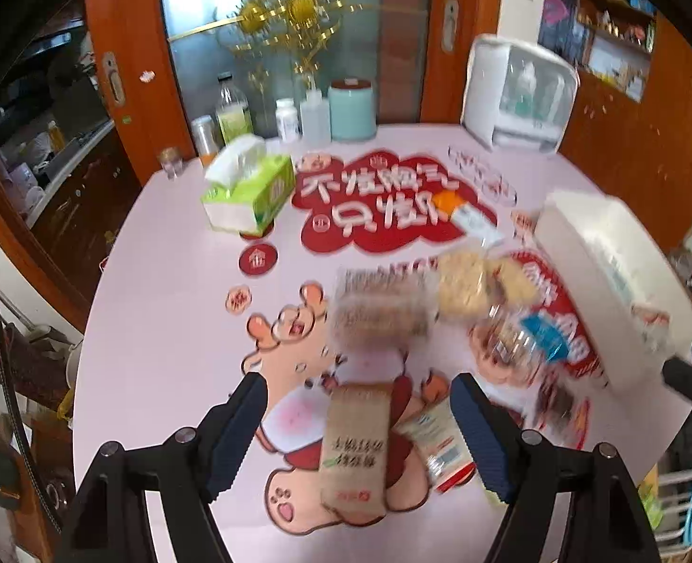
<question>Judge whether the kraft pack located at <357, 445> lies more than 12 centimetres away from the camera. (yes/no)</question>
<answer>yes</answer>
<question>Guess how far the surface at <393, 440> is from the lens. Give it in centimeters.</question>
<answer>The camera is 24.3 centimetres from the surface at <393, 440>.</answer>
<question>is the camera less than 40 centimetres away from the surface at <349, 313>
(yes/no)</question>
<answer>yes</answer>
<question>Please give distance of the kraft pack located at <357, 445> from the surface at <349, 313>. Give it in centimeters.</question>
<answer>Roughly 12.7 centimetres.</answer>
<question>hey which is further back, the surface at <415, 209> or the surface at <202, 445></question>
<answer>Looks like the surface at <415, 209>.</answer>
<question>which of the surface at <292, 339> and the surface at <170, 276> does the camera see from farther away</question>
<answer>That's the surface at <170, 276>.</answer>
